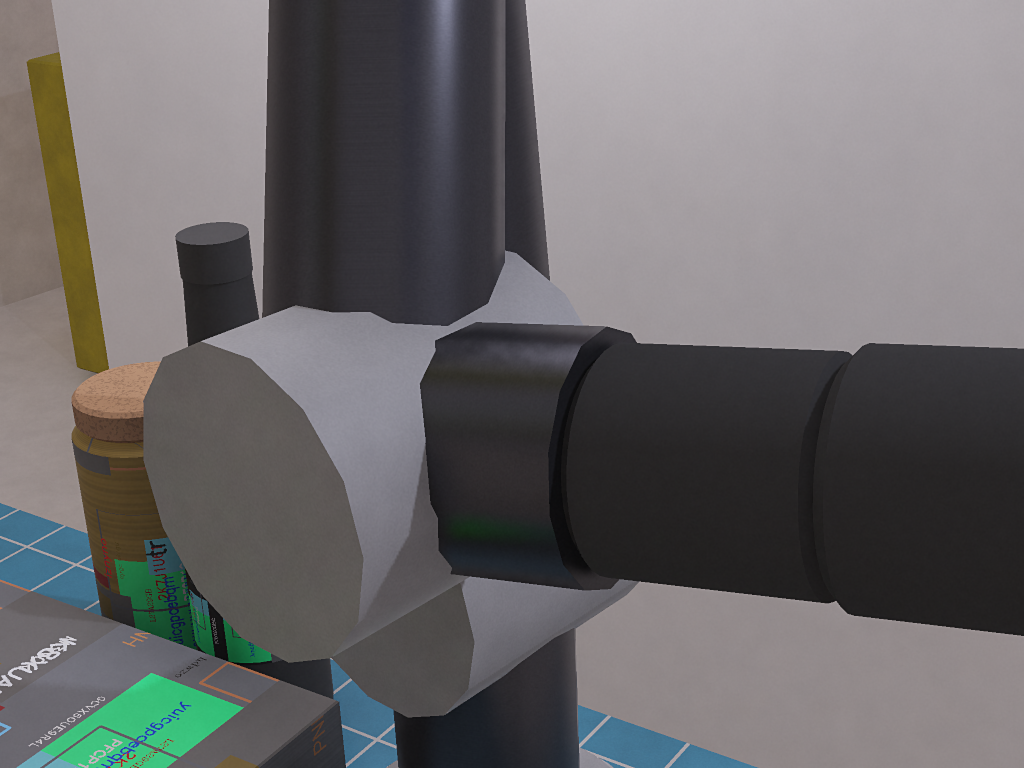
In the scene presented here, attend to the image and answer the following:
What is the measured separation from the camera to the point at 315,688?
721 millimetres

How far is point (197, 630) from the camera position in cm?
70.9

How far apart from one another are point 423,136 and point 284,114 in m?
0.040

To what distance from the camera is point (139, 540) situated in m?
0.719

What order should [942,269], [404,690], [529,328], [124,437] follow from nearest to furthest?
[529,328]
[404,690]
[124,437]
[942,269]

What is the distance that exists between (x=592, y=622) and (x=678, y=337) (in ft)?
0.707

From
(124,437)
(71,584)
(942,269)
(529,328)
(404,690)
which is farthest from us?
(71,584)

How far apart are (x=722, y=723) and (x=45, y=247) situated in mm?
2812

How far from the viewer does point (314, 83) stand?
42.4cm

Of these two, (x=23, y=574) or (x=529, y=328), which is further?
(x=23, y=574)

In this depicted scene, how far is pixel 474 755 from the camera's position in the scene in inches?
21.78

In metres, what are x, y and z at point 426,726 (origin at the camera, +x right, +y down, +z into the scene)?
(-0.030, 0.121, 0.557)

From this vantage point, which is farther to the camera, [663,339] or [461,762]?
[663,339]

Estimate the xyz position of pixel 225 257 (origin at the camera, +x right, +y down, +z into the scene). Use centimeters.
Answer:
(-11.6, -5.1, 64.2)

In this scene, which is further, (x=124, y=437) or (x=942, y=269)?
(x=942, y=269)

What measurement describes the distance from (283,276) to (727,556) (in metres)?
0.143

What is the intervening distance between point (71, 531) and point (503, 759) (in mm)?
434

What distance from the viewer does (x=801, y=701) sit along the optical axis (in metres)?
0.930

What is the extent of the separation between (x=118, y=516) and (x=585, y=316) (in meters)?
0.316

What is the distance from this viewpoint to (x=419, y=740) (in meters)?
0.562

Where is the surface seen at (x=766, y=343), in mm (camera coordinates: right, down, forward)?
(138, -22, 856)

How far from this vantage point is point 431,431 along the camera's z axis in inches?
15.51

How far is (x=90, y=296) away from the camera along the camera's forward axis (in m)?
2.985
